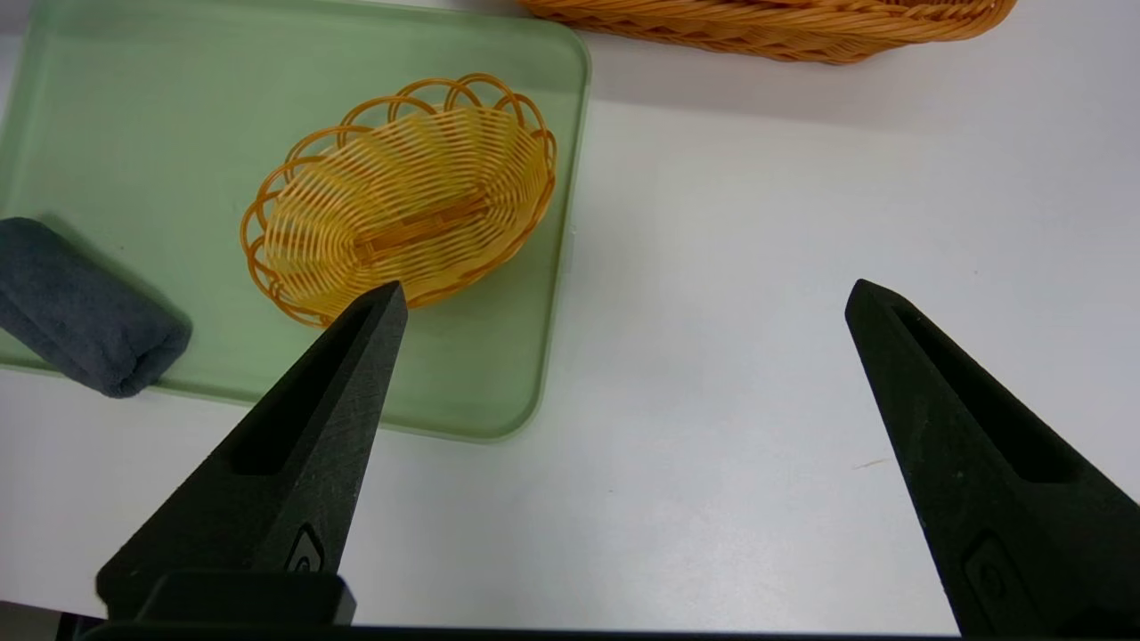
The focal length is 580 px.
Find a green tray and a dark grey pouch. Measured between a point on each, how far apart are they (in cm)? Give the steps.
Green tray: at (525, 357), depth ≈ 35.5 cm
Dark grey pouch: at (85, 306), depth ≈ 32.9 cm
Difference in the image plane ≈ 25.3 cm
Depth difference = 35.5 - 32.9 = 2.6 cm
Total distance = sqrt(difference in the image plane^2 + depth difference^2) = sqrt(25.3^2 + 2.6^2) = 25.4 cm
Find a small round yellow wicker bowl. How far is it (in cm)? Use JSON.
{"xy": [402, 196], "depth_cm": 35.2}
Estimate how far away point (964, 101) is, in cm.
36.3
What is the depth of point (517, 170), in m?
0.348
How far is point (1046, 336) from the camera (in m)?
0.341
